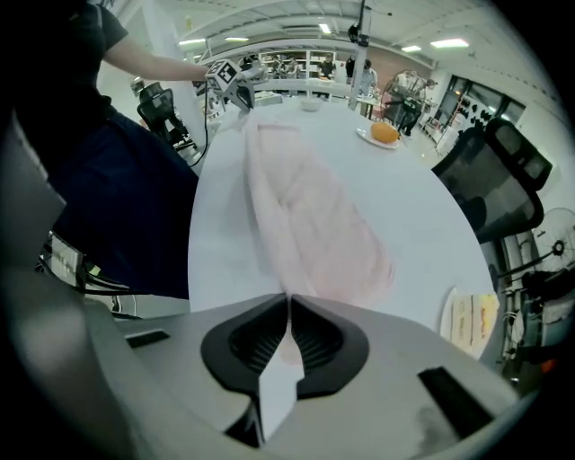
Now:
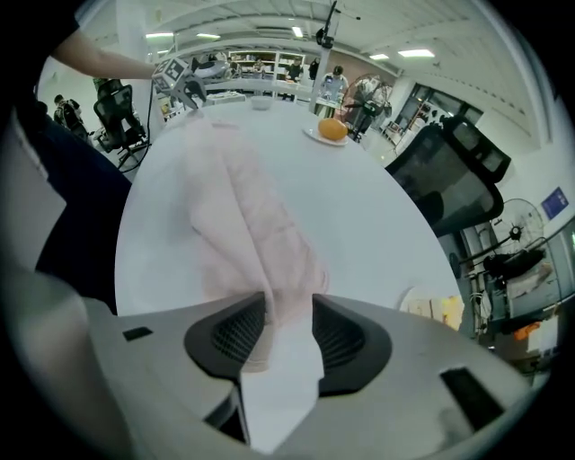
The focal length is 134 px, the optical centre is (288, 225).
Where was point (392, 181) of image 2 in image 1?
[439, 183]
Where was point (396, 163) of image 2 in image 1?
[442, 165]
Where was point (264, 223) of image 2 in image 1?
[339, 220]
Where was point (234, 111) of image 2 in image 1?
[285, 113]
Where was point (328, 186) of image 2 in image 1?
[387, 189]
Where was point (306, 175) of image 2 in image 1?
[368, 178]
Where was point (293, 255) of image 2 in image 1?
[365, 249]
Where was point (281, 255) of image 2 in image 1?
[355, 248]
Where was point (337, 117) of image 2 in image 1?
[375, 113]
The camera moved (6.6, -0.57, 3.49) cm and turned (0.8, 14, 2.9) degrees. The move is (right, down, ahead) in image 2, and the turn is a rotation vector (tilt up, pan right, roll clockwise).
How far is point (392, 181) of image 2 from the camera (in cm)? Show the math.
In image 1: (439, 183)
Lens distortion: too large to triangulate
Estimated depth ≈ 34.7 cm
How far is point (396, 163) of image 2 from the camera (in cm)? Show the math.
In image 1: (442, 165)
Lens distortion: too large to triangulate
Estimated depth ≈ 56.9 cm
